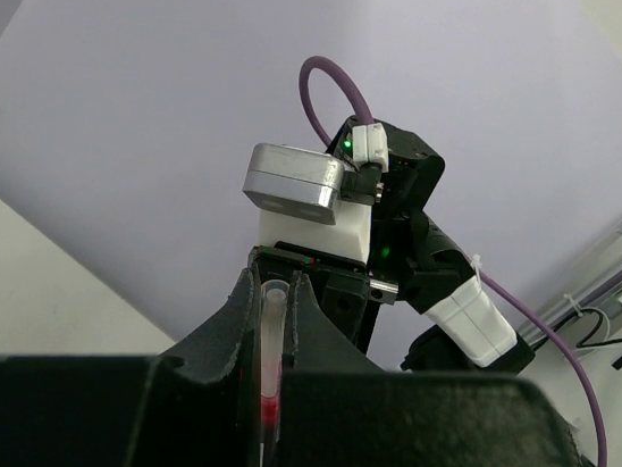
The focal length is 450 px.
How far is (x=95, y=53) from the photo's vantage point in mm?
711

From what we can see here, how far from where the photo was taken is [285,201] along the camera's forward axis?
19.7cm

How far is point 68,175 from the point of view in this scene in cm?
77.6

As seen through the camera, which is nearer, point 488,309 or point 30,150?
point 488,309

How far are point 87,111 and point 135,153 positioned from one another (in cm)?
10.5

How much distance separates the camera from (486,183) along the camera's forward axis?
75.8 cm

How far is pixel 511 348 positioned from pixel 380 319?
1.229 ft

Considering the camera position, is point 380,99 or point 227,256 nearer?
point 380,99

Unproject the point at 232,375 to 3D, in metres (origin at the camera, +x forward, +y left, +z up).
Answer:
(0.064, 0.011, -0.021)

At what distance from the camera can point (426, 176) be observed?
0.29 m

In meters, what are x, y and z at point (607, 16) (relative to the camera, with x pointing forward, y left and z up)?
(0.676, -0.451, 0.330)

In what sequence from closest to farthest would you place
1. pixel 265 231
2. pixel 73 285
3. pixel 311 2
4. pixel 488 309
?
pixel 265 231, pixel 488 309, pixel 311 2, pixel 73 285

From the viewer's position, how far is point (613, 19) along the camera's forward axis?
67.8 cm

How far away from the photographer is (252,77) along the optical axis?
0.72m

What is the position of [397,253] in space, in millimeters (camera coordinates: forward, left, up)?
(326, -63, -15)

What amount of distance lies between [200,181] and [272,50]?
0.25 metres

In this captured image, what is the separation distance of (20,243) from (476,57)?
789 mm

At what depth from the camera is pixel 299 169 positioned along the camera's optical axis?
19.3 centimetres

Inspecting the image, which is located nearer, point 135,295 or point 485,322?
point 485,322

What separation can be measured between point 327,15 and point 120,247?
1.776 ft

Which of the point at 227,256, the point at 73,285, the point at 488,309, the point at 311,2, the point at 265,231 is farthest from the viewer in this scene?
the point at 227,256

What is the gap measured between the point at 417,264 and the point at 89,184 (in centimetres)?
66.8

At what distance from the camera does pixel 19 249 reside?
69.6 centimetres
